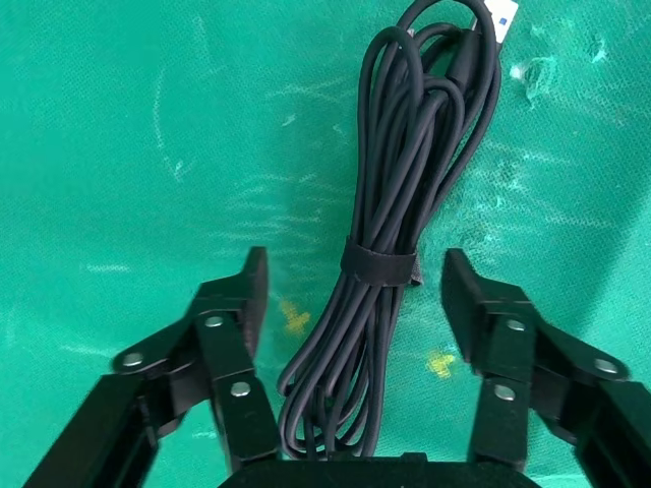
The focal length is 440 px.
Query: how far away is point [355, 79] from the camera in this shot
I need it in cm.
Result: 16.1 cm
Query: Please determine how far apart point [355, 79] and point [89, 293] are. I need it in cm.
Result: 14.3 cm
Query: How far into the scene is point [280, 290], counting from the camera? I need it in cm.
Result: 18.2 cm
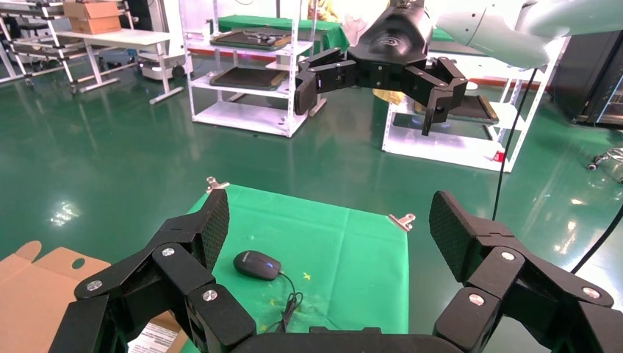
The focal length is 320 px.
Query: how far away is point [388, 299] from the camera in this shot
I need it in cm.
Result: 69.2 cm
Query: Please determine how far apart point [369, 259] and point [388, 299] are. I need it in cm.
Result: 11.7 cm
Query: How far into the scene is point [391, 274], counting from the camera? I need it in cm.
Result: 75.0 cm
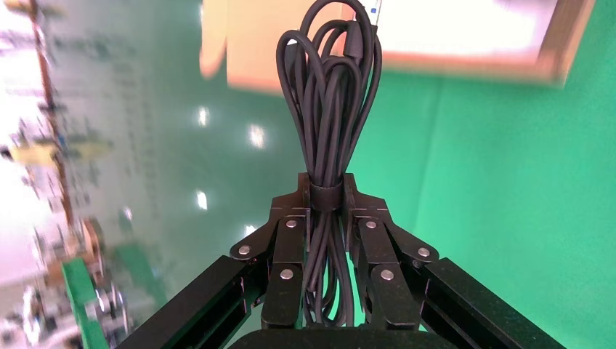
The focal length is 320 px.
Query: how far away is point [476, 326] from the camera in this shot
I need it in cm.
Result: 8.6 cm
Query: Please determine how far apart point [341, 118] and point [289, 57] are. I need it in cm.
Result: 3.8 cm
Query: How far into the scene is point [289, 57], counting from the camera? I need it in cm.
Result: 14.8 cm
